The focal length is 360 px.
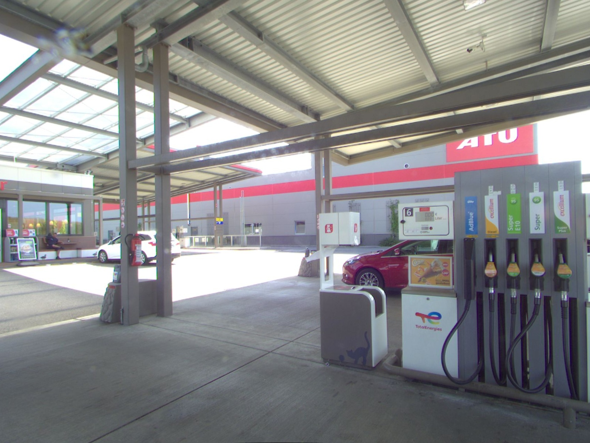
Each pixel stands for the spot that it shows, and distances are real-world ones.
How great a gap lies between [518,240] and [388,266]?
5093 mm

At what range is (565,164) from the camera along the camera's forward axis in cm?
307

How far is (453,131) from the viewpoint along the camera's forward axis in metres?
4.09

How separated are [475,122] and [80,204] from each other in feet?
71.8

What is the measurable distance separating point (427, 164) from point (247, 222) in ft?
60.8

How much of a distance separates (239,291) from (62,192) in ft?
47.5

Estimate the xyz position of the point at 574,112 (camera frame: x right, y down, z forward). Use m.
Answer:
(2.61, -0.98, 3.52)

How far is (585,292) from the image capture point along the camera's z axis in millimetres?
2984

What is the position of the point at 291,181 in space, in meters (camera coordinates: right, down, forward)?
(-0.38, -3.72, 35.67)

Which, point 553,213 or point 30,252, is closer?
point 553,213

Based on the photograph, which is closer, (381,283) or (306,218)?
(381,283)

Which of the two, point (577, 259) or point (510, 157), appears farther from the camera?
point (510, 157)

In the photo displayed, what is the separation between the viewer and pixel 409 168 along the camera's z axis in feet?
98.3

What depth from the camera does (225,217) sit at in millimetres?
39830

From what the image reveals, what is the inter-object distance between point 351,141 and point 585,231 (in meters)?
2.47

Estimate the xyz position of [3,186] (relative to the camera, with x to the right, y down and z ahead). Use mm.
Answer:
(-12256, -1418, 14680)

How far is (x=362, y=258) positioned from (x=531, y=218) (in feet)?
18.0

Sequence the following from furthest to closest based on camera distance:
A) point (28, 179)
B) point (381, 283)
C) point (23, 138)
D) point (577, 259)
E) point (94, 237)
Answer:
point (94, 237) → point (28, 179) → point (23, 138) → point (381, 283) → point (577, 259)

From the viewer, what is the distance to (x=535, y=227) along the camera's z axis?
10.4 ft

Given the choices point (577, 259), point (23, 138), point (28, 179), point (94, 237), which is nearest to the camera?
point (577, 259)

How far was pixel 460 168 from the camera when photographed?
92.3ft

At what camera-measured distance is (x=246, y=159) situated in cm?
538

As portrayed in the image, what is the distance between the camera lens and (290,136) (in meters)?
4.16
